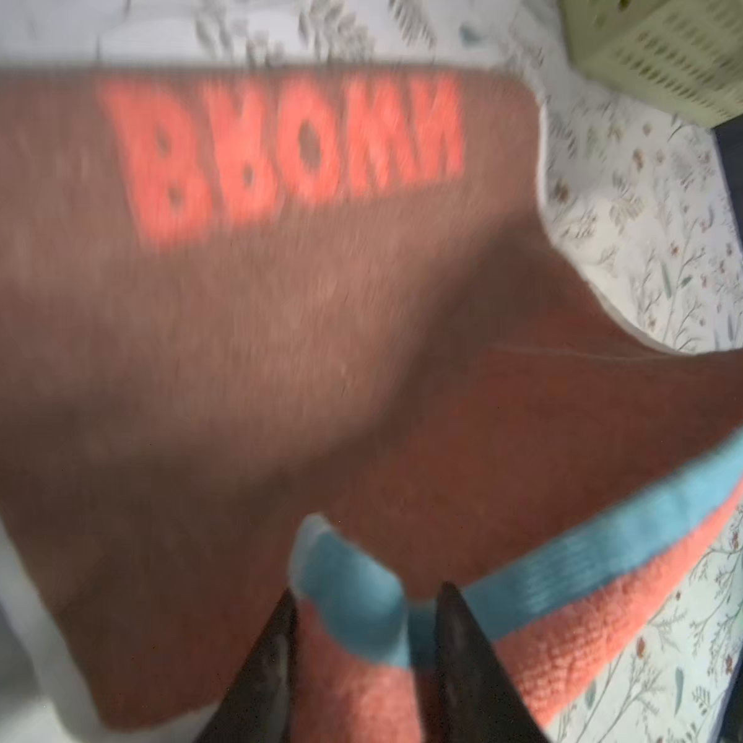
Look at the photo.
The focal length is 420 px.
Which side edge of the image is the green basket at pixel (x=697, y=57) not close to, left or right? Left
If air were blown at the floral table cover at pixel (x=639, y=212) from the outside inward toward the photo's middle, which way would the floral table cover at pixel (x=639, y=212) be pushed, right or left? Left
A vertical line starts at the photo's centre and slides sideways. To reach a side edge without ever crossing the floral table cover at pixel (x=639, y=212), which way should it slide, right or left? Left
